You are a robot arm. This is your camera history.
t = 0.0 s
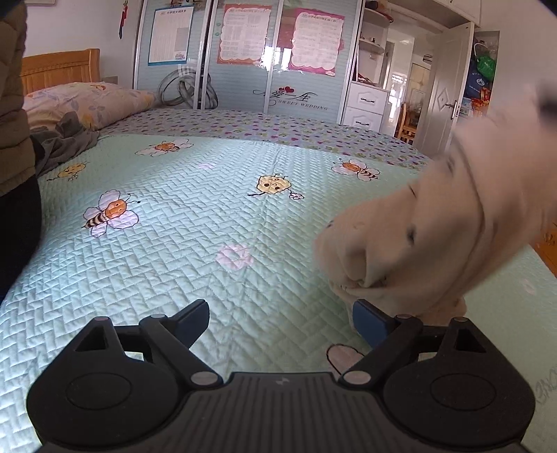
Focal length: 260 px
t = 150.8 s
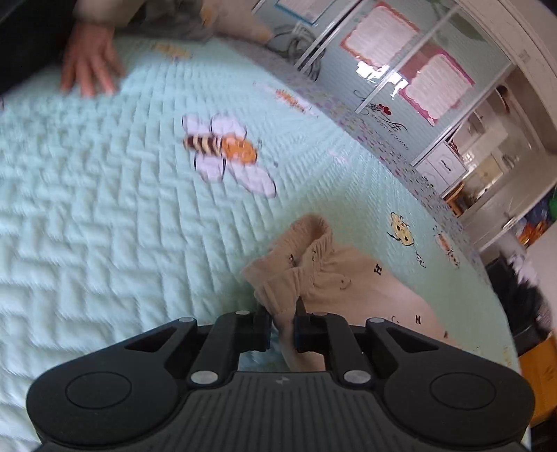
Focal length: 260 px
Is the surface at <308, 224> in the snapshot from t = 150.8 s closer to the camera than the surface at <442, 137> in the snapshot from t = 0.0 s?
yes
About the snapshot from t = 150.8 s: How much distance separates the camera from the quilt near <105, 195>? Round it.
0.15 m
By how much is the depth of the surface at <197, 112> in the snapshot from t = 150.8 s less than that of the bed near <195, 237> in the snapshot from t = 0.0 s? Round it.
0.09 m
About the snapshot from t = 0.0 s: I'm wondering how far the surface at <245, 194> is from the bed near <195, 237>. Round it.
0.17 m
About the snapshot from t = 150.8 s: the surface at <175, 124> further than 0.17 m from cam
yes
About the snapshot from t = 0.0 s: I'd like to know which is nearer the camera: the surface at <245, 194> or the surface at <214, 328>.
the surface at <214, 328>
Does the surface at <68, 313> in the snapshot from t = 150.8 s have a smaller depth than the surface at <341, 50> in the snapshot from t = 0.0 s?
yes
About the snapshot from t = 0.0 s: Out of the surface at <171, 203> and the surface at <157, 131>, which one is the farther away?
the surface at <157, 131>
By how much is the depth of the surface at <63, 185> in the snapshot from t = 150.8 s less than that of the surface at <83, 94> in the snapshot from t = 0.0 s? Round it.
0.70 m
